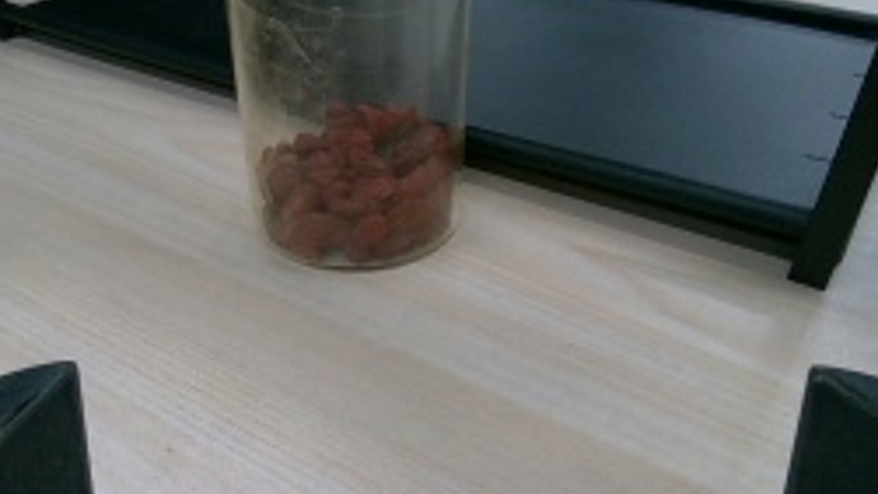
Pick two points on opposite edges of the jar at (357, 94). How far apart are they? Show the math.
Real size ≈ 6.2 cm
Opposite edges: (239, 94), (463, 94)
Size in the image = 463 − 239 = 224 px
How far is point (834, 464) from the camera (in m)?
0.09
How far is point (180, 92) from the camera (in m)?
0.33
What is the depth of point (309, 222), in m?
0.22
